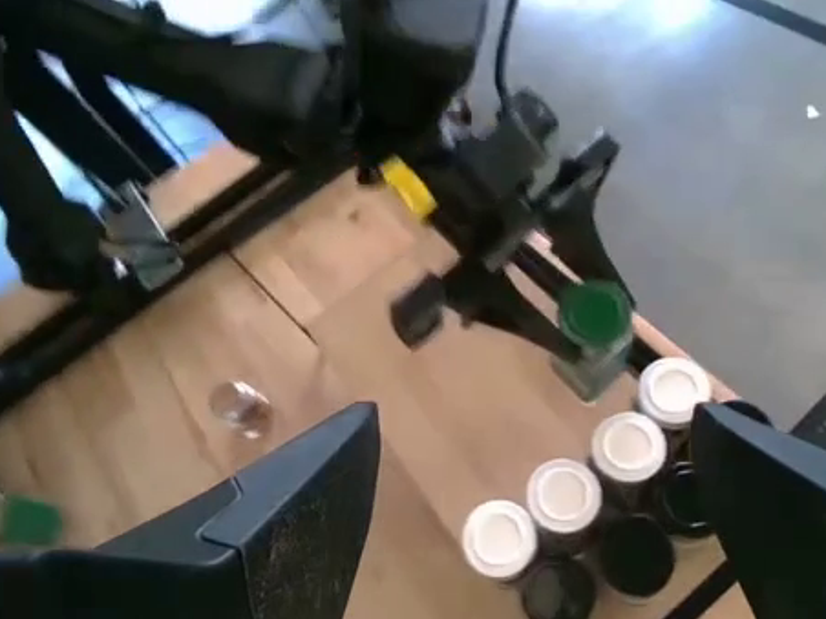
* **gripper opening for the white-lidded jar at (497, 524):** 44 millimetres
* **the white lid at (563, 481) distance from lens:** 364 millimetres
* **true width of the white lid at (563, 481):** 44 millimetres
